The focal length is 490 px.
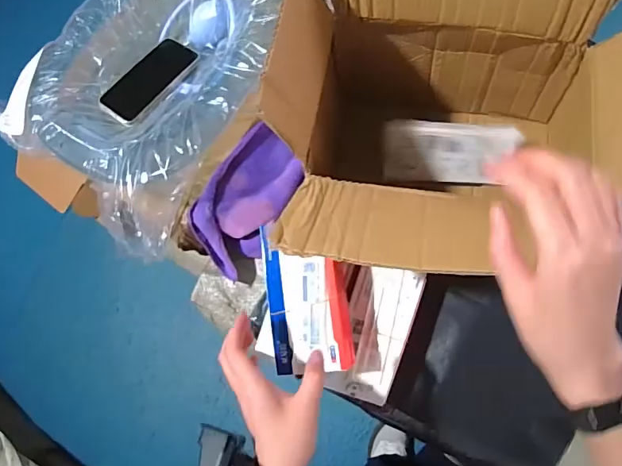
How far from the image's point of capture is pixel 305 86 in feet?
1.320

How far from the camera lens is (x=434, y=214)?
15.03 inches

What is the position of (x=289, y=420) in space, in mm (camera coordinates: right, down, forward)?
(-19, 154, 379)

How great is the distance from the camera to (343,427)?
125.5 cm

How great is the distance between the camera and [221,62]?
0.563 metres

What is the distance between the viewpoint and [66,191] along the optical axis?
0.867 m

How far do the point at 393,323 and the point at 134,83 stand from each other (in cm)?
48.3

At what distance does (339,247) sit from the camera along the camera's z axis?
35.6cm

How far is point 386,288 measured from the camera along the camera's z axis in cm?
52.6

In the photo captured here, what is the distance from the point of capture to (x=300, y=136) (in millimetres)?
403

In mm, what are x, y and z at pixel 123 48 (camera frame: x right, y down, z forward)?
(-285, -264, 651)

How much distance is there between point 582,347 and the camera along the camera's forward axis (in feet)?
0.766

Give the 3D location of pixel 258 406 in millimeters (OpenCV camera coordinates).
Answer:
(-44, 144, 385)
